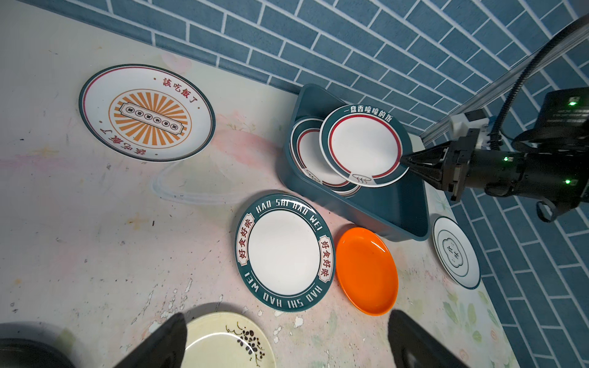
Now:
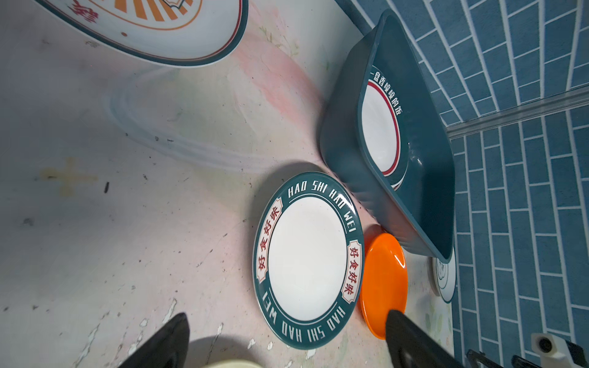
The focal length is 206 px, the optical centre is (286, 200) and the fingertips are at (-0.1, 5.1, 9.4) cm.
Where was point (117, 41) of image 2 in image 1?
[153, 158]
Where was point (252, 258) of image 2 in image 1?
[235, 251]
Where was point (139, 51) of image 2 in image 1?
[163, 159]
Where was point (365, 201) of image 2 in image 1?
[327, 206]
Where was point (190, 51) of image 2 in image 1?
[187, 150]
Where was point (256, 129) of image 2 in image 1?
[231, 178]
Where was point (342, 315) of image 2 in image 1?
[319, 291]
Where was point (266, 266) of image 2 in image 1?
[247, 257]
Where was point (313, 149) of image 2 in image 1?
[276, 181]
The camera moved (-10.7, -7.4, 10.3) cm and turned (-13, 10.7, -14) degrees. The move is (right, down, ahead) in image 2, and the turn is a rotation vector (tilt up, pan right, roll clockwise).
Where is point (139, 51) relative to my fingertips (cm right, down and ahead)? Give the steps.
In image 1: (163, 159)
Lens distortion: small
With the camera's turn undone = (163, 159) rotated by (13, -10.7, 14) degrees = (111, 54)
Parallax in x = 111 - 139 = -28 px
Pixels from centre = 111 - 286 = -175 px
Depth = (focal length * move right - pixels from centre * move ahead) / parallax = (206 * (-10.7) - (-175) * 10.3) / (-28) = (-2204.2 - (-1802.5)) / (-28) = -401.7 / (-28) = 14.3 cm
Right of the camera: about -10.2 cm
Down from the camera: about -9.7 cm
From the fingertips = (right, down, depth) - fingertips = (-10.2, -9.7, 14.3) - (-0.1, 5.1, 9.4) = (-10.1, -14.8, 4.9) cm
If I closed now, would that point be between the fingertips? no
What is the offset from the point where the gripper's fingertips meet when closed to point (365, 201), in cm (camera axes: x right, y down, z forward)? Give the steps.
In image 1: (327, 206)
Lens distortion: small
With the camera's turn undone = (327, 206) rotated by (13, -10.7, 14) degrees = (292, 165)
Parallax in x = 292 - 365 = -73 px
Pixels from centre = 292 - 286 = 6 px
Depth = (focal length * move right - pixels from centre * move ahead) / parallax = (206 * (-10.7) - 6 * 10.3) / (-73) = (-2204.2 - 61.8) / (-73) = -2266 / (-73) = 31.0 cm
Right of the camera: about 11.9 cm
Down from the camera: about 0.0 cm
From the fingertips = (right, down, depth) - fingertips = (11.9, 0.0, 31.0) - (-0.1, 5.1, 9.4) = (12.0, -5.1, 21.6) cm
If I closed now, would that point be between the fingertips? no
